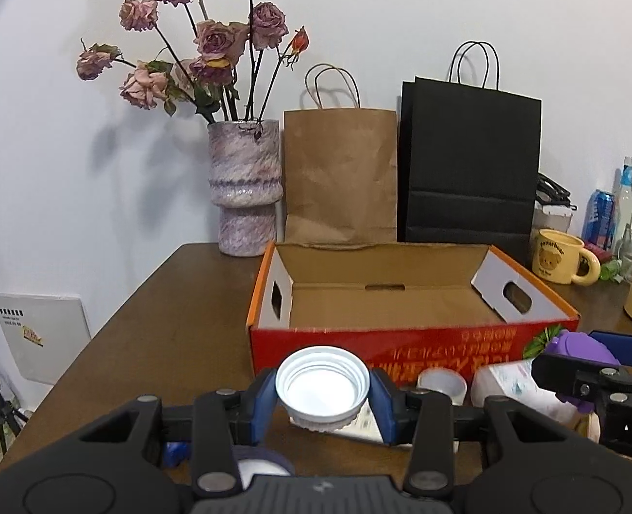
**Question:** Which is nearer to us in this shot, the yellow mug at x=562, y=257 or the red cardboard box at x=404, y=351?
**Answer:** red cardboard box

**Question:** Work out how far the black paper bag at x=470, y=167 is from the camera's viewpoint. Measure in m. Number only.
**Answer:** 0.58

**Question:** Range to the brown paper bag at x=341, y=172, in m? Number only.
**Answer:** 0.63

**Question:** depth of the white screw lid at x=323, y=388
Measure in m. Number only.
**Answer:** 0.14

